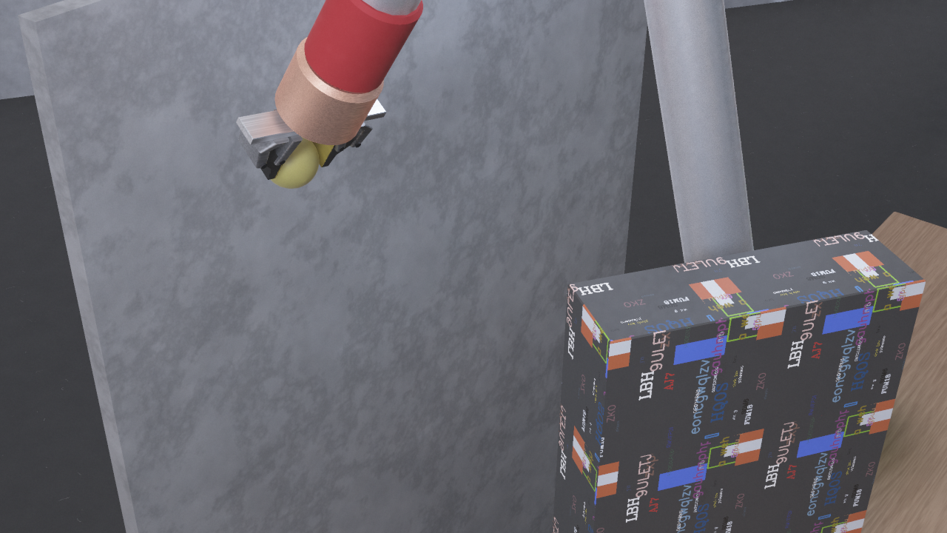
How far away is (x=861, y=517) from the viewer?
0.781 meters

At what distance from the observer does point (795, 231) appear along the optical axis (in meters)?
2.879

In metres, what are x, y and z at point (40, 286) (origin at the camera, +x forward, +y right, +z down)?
(2.653, -0.968, 0.044)

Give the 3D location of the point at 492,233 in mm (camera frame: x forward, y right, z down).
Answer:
(1356, 22, -38)

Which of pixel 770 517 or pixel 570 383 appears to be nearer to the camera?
pixel 570 383

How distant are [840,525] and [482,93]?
626 mm

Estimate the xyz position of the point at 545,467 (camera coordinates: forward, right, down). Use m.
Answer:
(1.694, 0.103, 0.287)

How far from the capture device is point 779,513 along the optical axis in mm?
751

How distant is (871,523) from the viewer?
94.5cm

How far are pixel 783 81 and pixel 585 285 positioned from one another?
10.285 ft

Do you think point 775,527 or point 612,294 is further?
point 775,527

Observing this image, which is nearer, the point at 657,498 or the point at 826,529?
the point at 657,498

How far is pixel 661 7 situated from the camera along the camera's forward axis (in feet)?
2.305

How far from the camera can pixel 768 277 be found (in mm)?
680

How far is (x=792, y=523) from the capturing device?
76.0 centimetres

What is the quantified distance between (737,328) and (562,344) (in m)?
0.951

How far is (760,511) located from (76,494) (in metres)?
1.640

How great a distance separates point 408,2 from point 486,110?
55.1 cm

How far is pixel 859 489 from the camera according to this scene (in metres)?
0.764

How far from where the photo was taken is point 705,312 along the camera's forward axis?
0.651 m
